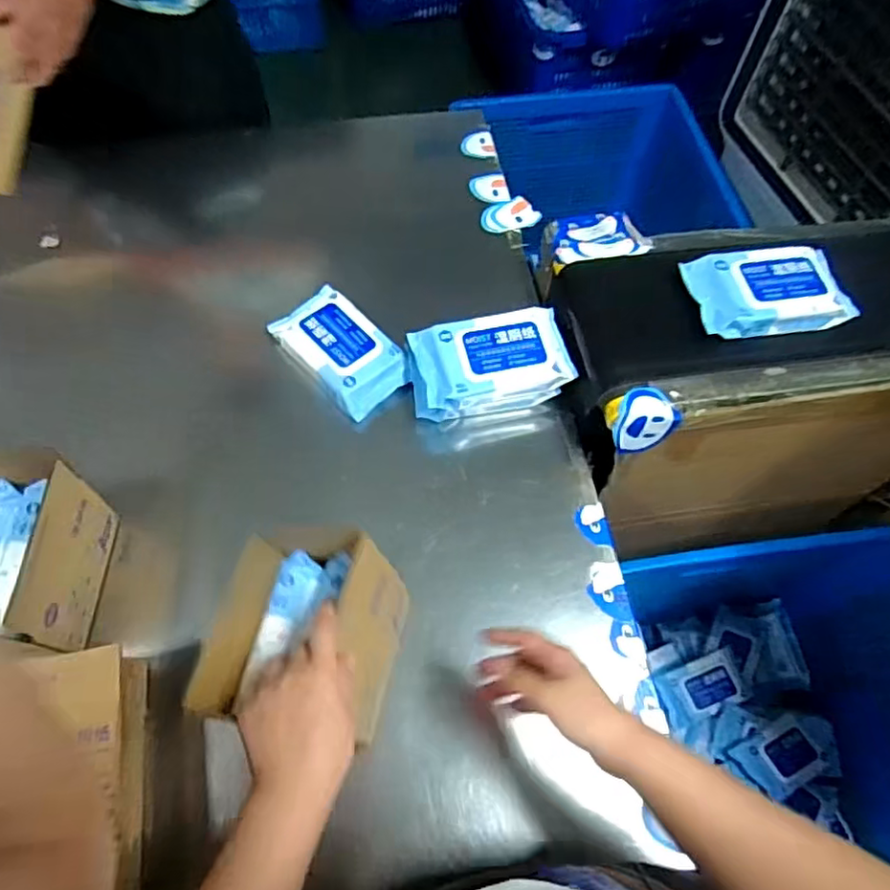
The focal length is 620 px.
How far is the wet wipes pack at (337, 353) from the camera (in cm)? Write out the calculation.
Edges: (300, 305), (389, 397)
Actual size ≈ 16.6 cm
Size in the image = sqrt((389 - 300)^2 + (397 - 305)^2) = 128 px
Depth = focal length * actual size / size in the image = 620 * 16.6 / 128 = 80.4 cm
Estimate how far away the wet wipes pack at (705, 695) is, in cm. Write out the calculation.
Edges: (662, 705), (739, 673)
Actual size ≈ 16.9 cm
Size in the image = sqrt((739 - 662)^2 + (705 - 673)^2) = 83 px
Depth = focal length * actual size / size in the image = 620 * 16.9 / 83 = 126.2 cm
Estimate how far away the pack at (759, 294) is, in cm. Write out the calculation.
Edges: (678, 266), (860, 313)
Actual size ≈ 22.6 cm
Size in the image = sqrt((860 - 678)^2 + (313 - 266)^2) = 188 px
Depth = focal length * actual size / size in the image = 620 * 22.6 / 188 = 74.5 cm
